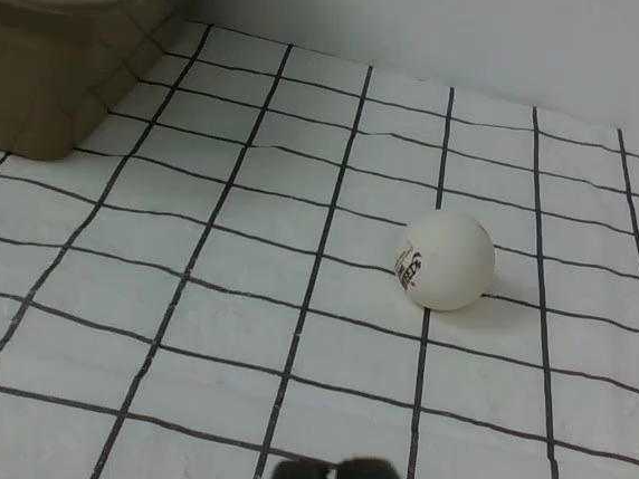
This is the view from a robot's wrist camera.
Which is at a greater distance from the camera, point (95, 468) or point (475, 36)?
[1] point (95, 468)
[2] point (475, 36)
[2] point (475, 36)
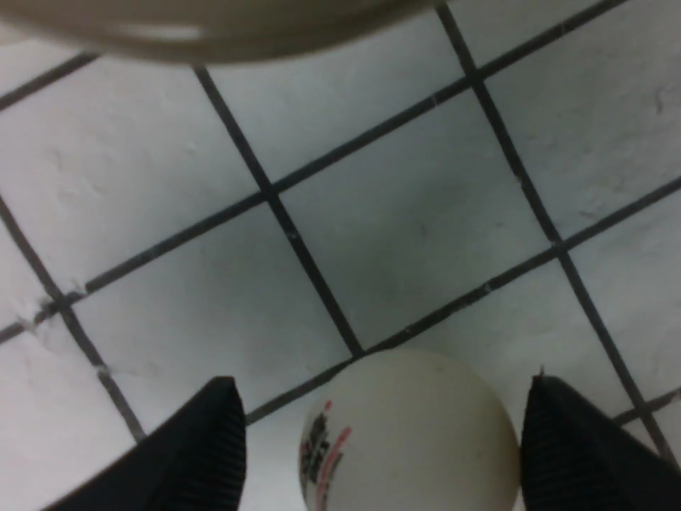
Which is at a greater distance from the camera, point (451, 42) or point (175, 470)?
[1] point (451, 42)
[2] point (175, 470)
[1] point (451, 42)
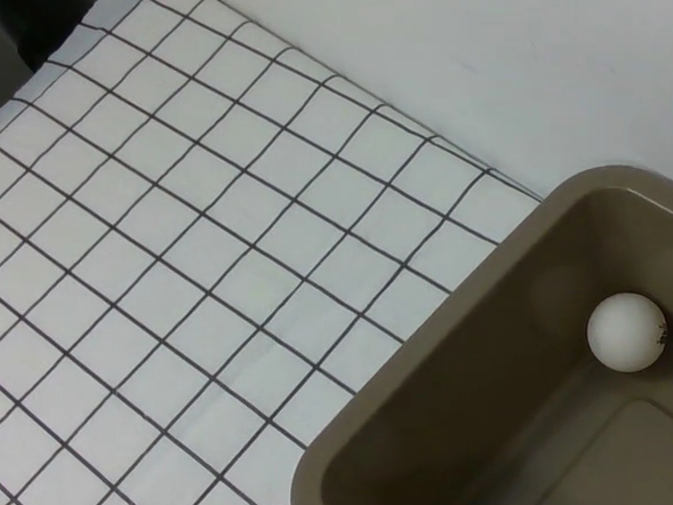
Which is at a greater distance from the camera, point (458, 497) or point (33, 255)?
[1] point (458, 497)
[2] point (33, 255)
[2] point (33, 255)
